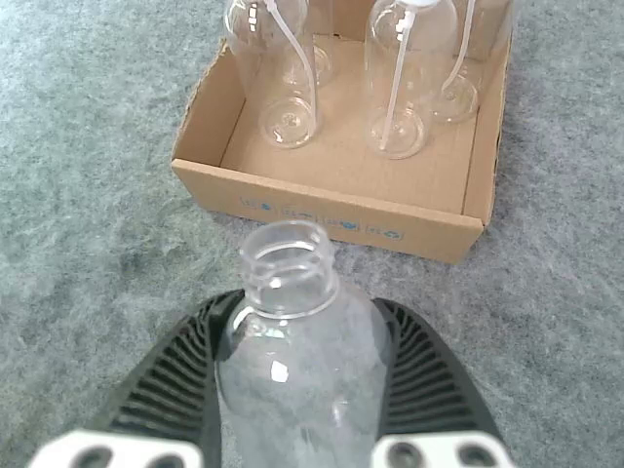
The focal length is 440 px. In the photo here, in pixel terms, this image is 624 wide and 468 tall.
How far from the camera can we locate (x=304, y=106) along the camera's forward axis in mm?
296

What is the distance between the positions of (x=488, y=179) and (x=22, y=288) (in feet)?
0.892

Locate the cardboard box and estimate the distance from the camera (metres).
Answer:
(322, 205), 0.220 metres

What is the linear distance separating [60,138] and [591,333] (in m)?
0.351

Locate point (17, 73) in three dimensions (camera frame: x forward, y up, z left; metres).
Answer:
(0.337, 0.125, 0.234)

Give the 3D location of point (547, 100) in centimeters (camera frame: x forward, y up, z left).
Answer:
(29.2, 8.9, -15.0)

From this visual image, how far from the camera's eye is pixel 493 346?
0.761ft

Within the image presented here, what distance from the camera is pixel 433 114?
288 millimetres

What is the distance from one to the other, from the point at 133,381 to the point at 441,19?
201mm

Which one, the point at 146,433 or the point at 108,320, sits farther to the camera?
the point at 108,320

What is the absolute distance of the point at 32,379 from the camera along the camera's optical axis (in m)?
0.243

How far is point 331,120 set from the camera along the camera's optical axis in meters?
0.295

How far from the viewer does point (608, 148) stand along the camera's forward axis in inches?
10.79

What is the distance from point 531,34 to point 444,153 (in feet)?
0.405

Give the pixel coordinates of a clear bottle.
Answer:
(293, 362)

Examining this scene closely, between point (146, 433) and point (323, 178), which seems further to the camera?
point (323, 178)

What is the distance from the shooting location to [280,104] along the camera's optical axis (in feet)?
0.971

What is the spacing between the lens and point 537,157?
0.903 feet

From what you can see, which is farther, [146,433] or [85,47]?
[85,47]
